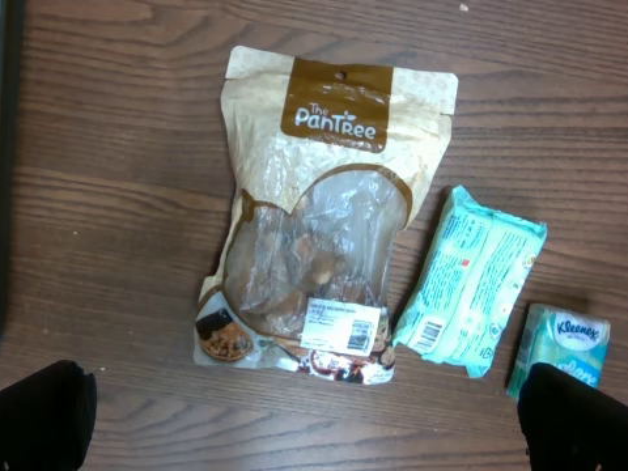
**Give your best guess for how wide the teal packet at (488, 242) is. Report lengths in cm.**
7.1 cm

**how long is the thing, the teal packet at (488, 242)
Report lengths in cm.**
11.8 cm

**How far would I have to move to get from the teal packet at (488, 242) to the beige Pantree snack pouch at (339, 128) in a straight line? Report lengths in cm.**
12.9 cm

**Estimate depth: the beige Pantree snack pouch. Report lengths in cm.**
28.0 cm

